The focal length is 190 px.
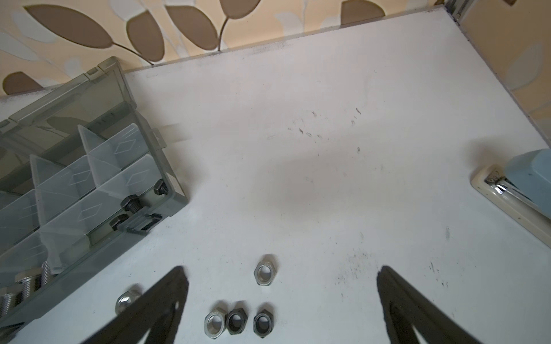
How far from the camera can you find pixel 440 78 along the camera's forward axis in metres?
0.329

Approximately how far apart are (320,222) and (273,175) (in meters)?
0.092

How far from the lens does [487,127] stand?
28.5cm

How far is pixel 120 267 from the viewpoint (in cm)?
26.8

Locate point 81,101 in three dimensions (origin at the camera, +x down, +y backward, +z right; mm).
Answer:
(-131, -407, -420)

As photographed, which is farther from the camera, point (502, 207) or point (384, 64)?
point (384, 64)

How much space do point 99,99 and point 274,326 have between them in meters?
0.509

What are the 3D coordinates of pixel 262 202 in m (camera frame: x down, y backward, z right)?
(0.046, -0.279, -0.025)

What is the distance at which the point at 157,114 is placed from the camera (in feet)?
1.216

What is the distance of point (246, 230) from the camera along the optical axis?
267 mm

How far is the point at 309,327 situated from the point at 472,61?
0.472 meters

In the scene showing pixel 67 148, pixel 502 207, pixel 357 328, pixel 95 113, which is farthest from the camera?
pixel 95 113

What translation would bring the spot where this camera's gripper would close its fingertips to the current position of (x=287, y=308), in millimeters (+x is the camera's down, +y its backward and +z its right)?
(103, -131, 8)

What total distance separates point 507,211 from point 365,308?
0.679 feet

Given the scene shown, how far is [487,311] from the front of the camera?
20.4cm

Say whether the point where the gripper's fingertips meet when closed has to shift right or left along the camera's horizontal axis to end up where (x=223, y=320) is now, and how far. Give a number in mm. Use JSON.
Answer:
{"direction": "left", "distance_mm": 65}

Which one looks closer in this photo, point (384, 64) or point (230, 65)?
point (384, 64)

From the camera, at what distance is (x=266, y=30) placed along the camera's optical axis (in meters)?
0.423

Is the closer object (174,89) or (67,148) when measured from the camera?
(67,148)

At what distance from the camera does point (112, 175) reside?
0.964 ft

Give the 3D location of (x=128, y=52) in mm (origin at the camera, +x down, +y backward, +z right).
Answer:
(-240, -429, -339)

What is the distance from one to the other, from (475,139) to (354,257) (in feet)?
0.794

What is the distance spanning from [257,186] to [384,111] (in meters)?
0.234

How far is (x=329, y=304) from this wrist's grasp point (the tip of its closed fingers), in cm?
17.0

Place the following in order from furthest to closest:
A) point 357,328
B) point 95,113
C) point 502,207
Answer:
point 95,113, point 502,207, point 357,328

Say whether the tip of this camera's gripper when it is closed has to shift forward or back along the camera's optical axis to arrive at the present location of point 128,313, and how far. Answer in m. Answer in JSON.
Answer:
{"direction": "back", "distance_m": 0.029}

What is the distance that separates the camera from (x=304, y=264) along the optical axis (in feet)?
0.795
